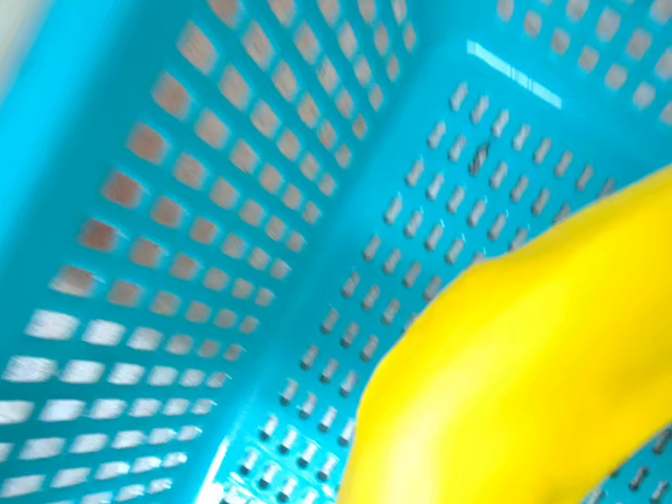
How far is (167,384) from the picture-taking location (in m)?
0.158

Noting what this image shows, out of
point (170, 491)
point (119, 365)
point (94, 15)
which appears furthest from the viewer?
point (170, 491)

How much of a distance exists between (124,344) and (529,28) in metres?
0.157

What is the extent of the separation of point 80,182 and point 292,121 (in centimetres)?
6.2

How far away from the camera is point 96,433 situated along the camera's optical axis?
0.462 feet

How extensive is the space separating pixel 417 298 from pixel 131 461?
109 millimetres

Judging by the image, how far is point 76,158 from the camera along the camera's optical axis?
99 mm

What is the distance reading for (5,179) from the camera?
9.4 centimetres

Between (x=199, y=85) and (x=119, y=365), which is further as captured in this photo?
(x=119, y=365)

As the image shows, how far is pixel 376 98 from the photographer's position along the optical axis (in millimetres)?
177

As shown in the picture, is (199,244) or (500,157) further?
(500,157)

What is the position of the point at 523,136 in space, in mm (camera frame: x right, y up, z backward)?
(69, 38, -181)

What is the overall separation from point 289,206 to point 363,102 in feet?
0.133

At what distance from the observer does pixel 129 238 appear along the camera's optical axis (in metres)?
0.119

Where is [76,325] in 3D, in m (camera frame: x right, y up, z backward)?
(-0.056, -0.016, -0.116)

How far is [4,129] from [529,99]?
0.156 meters

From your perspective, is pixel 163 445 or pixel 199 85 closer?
pixel 199 85

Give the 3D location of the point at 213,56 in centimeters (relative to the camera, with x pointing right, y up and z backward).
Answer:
(-2.4, 3.6, -11.5)

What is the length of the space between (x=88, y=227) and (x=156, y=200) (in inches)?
0.65

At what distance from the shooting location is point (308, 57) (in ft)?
0.462

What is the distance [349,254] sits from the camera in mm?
188

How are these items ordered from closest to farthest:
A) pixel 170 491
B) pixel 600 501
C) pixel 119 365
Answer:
1. pixel 119 365
2. pixel 600 501
3. pixel 170 491

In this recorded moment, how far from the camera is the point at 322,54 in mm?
144
